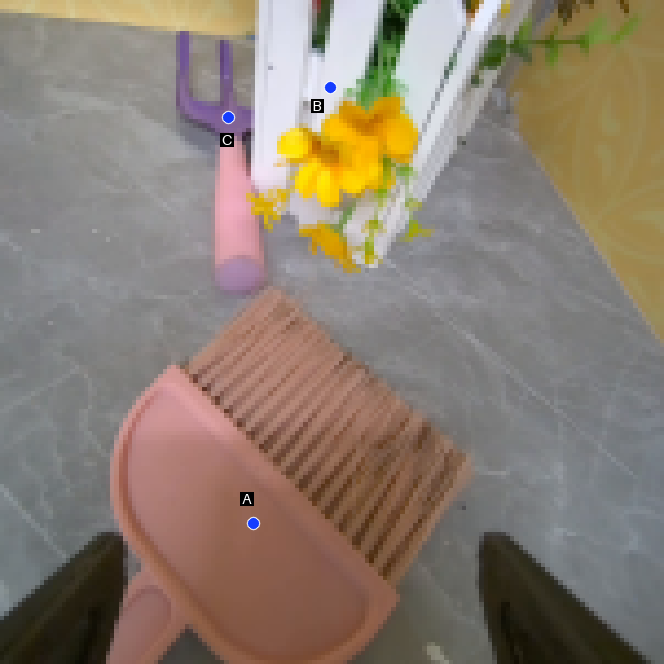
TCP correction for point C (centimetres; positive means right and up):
-4.5, 9.9
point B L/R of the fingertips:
right
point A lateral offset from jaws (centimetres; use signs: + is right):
-1.4
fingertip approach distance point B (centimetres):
13.3
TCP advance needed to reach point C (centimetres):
24.0
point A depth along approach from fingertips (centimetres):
3.6
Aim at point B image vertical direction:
up
